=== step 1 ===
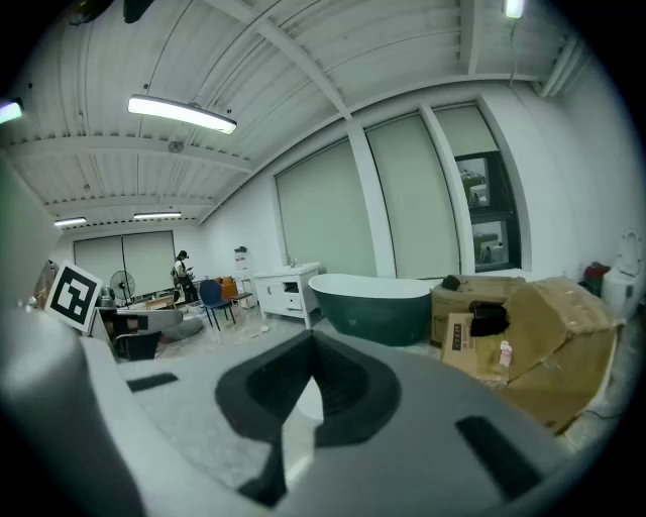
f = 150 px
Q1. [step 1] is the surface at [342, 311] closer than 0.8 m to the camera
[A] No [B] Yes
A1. [A]

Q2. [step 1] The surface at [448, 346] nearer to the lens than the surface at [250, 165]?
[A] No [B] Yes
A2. [B]

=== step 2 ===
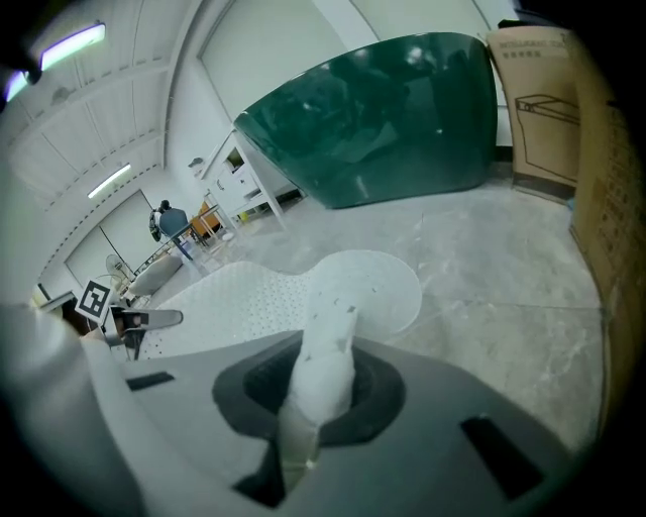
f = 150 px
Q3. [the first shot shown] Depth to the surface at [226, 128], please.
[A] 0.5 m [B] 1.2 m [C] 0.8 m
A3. [B]

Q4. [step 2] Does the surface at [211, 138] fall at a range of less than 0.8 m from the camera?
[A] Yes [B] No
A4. [B]

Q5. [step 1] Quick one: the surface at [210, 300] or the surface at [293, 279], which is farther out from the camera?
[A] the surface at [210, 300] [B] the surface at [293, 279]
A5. [A]

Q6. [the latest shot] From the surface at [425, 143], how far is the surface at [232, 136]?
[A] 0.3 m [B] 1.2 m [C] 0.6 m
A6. [B]

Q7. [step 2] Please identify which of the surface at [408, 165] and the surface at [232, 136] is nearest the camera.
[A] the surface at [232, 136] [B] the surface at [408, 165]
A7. [B]

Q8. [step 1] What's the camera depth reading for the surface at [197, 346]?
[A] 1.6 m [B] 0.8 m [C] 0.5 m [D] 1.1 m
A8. [A]

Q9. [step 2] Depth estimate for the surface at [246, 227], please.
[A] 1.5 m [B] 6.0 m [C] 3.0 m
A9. [A]

